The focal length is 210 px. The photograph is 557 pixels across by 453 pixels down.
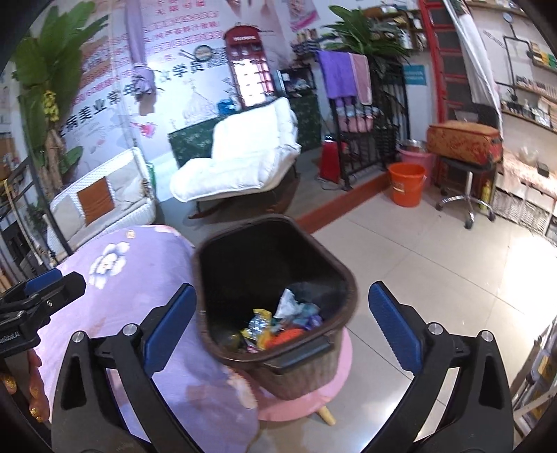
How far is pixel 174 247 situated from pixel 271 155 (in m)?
0.863

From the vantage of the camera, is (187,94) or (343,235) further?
(187,94)

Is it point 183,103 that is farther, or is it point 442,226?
point 183,103

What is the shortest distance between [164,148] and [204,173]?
1345 mm

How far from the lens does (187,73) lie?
1.950 metres

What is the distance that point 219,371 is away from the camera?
19.7cm

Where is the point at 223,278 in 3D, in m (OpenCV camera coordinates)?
(-0.132, 0.120, 0.459)

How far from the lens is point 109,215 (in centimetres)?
127.0

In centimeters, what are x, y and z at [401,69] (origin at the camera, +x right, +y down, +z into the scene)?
(110.4, -144.2, 136.4)

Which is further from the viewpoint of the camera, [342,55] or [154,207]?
[154,207]

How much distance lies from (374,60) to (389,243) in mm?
1384

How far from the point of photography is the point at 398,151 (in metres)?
1.677

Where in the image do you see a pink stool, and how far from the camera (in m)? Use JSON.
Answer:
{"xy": [334, 383], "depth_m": 0.383}

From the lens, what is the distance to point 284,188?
5.131 ft

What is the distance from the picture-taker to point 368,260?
107.0cm

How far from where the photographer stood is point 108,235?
0.445 metres

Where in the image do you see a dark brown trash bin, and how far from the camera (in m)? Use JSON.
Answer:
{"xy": [350, 282], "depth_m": 0.254}

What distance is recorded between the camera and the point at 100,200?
53.90 inches

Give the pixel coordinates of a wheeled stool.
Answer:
(469, 184)

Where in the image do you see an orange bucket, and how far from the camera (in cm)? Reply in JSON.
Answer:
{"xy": [406, 185], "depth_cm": 128.8}

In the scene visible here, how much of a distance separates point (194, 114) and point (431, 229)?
8.829 ft

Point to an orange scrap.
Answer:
(289, 335)
